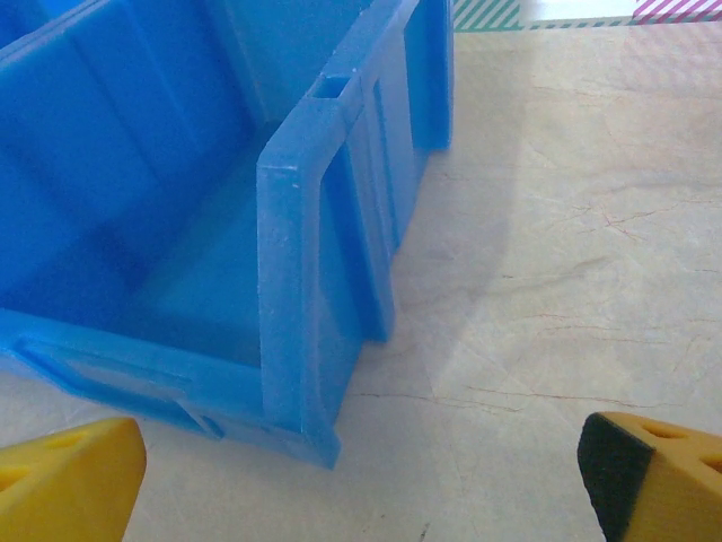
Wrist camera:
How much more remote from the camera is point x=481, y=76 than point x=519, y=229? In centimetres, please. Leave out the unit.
10.4
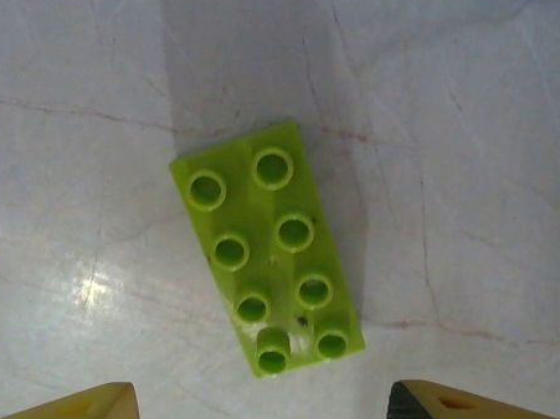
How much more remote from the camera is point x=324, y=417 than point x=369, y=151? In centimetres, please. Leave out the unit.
2.4
